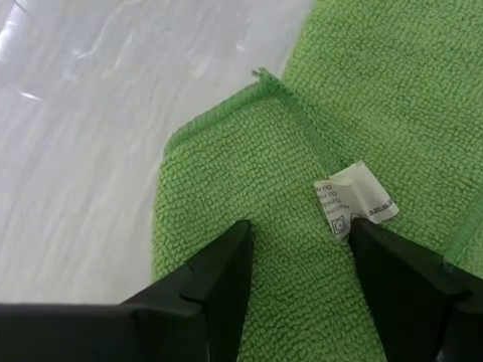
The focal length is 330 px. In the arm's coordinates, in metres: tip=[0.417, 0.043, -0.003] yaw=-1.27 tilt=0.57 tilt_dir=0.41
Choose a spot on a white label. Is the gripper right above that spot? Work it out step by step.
White label: at (355, 201)
Where the gripper would land: (301, 240)
Offset right in the image ≈ 0.018 m
Offset up in the image ≈ 0.012 m
Image right, in the arm's axes = (cos(yaw), sin(yaw)) = (cos(-1.27), sin(-1.27)) = (0.296, -0.955)
Image up, in the arm's axes = (-sin(yaw), cos(yaw)) = (0.955, 0.296)
Move = offset right · image right + offset up · image up = 0.018 · (0.296, -0.955) + 0.012 · (0.955, 0.296) = (0.017, -0.014) m
New position = tip + move = (0.417, 0.043) + (0.017, -0.014) = (0.434, 0.029) m
Length of the move = √(0.017² + (-0.014)²) = 0.022 m
Lined up (within 0.02 m)? 0.022 ≥ 0.02, so no
